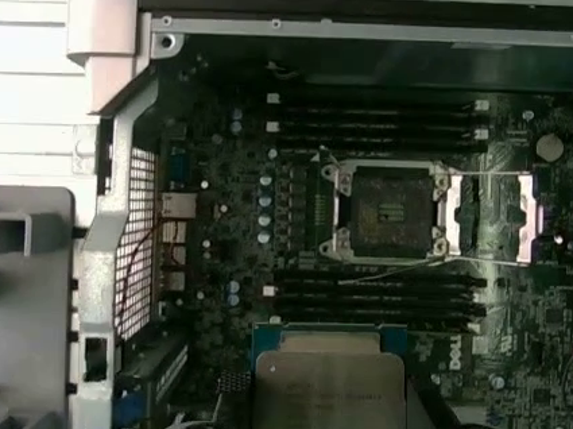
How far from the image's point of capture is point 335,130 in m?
0.385

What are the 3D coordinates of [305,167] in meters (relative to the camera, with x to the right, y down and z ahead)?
(0.014, -0.034, 0.387)

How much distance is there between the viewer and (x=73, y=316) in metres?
0.418

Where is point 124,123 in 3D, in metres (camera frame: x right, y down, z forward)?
(-0.078, -0.044, 0.256)

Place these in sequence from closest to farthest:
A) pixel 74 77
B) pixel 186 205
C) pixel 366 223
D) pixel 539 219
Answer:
pixel 539 219 → pixel 186 205 → pixel 366 223 → pixel 74 77

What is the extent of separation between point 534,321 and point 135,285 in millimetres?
281

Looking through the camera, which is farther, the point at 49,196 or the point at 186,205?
the point at 49,196

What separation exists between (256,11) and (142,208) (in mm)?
135

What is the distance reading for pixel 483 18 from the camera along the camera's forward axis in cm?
23.6

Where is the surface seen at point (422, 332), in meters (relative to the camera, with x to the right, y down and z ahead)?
(0.099, 0.085, 0.391)

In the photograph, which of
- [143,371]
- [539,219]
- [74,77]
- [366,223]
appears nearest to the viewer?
[143,371]

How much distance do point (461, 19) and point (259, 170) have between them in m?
0.190

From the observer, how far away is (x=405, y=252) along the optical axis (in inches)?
15.24

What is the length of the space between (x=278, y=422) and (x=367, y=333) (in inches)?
1.47

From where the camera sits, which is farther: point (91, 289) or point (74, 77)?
point (74, 77)

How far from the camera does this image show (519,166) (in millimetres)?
384

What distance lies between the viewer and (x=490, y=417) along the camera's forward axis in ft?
1.286

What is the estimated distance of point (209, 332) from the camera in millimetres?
395

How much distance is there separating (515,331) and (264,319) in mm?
182

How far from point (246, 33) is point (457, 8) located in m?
0.097

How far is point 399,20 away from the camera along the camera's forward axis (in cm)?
23.7

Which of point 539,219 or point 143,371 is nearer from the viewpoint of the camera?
point 143,371

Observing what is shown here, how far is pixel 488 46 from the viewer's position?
0.247m
